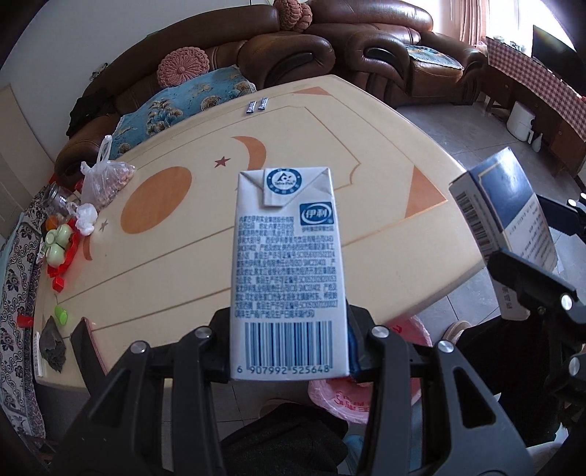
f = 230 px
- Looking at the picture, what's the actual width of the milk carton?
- I'd estimate 3.9 cm.
